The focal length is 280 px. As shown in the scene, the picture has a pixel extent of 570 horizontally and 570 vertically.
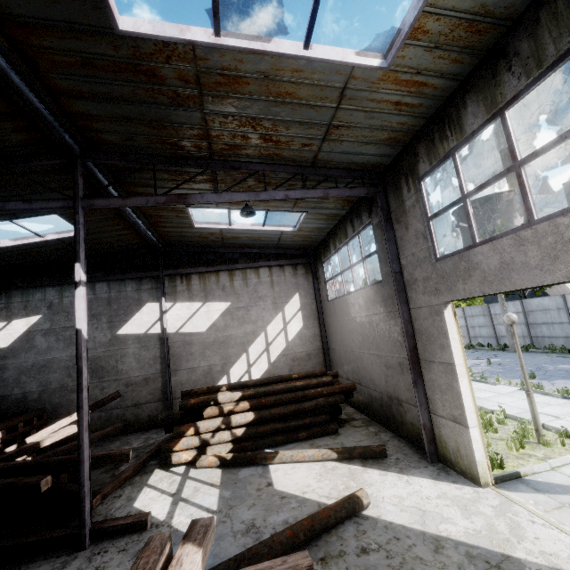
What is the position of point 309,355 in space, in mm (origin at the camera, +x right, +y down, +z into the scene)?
(1286, 3719, 14969)

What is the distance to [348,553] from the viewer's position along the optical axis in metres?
4.69

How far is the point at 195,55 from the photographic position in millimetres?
4754

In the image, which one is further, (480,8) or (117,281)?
(117,281)

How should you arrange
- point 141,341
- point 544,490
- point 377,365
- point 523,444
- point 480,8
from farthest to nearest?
point 141,341
point 377,365
point 523,444
point 544,490
point 480,8

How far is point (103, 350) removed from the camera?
13.4 meters

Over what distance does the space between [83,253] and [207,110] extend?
14.2ft

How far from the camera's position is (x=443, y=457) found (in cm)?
693

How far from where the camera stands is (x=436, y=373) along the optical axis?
688 cm

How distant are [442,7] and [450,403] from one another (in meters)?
7.31

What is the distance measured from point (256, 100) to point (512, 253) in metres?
5.46

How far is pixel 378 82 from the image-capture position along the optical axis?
536cm

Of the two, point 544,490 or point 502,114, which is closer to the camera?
point 502,114

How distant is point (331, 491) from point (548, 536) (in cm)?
375

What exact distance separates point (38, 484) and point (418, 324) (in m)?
9.28

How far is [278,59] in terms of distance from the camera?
4.86 metres

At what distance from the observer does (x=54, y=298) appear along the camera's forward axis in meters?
13.5

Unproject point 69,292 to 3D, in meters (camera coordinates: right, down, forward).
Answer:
(-10.29, 0.36, 13.63)

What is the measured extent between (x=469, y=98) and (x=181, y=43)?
16.8 feet

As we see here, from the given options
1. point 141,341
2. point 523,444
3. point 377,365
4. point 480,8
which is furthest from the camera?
point 141,341

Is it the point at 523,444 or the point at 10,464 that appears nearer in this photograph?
the point at 10,464

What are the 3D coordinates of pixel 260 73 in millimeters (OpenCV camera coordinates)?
(-439, -3792, 5109)

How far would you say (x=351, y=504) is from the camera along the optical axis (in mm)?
5512
